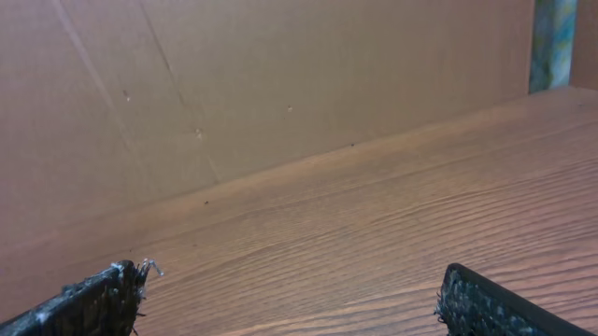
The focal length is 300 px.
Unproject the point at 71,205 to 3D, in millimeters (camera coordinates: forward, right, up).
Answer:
(667, -499, -88)

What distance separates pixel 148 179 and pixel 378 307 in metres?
0.55

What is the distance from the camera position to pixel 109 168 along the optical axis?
2.090 ft

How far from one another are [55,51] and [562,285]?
2.574 ft

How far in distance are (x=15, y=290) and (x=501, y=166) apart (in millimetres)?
789

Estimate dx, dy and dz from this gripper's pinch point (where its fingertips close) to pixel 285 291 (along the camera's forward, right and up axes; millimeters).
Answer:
(241, -12, -104)

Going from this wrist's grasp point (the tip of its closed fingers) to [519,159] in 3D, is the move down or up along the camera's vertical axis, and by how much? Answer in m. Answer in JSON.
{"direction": "up", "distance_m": 0.045}

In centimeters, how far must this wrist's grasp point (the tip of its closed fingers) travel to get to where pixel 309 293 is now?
25.0

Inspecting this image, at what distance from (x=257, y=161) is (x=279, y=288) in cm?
34.6

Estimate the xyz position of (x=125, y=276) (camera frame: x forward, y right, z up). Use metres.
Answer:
(0.083, -0.047, -0.030)

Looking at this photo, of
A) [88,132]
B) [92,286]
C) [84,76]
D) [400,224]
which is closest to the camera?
[92,286]

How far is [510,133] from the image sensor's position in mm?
493

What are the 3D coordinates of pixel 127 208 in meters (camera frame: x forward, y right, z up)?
(0.676, -0.378, -0.095)

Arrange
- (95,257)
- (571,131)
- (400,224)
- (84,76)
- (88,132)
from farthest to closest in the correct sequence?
1. (88,132)
2. (84,76)
3. (95,257)
4. (571,131)
5. (400,224)

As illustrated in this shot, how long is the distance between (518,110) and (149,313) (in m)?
0.68

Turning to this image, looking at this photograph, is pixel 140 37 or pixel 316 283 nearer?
pixel 316 283

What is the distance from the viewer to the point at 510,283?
0.881 ft

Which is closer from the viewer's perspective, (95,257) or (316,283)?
(316,283)

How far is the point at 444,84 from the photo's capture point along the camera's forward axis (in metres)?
0.60

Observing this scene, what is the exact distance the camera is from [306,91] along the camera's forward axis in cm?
59.5

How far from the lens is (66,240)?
62.6cm

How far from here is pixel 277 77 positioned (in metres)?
0.58

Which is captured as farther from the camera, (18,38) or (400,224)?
(18,38)

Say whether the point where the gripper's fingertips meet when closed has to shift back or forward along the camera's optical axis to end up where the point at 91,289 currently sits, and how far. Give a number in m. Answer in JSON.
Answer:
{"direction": "back", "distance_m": 0.023}

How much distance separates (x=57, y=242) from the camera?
63.1 cm

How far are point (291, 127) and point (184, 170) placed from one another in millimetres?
248

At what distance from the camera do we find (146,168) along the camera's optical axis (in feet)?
2.10
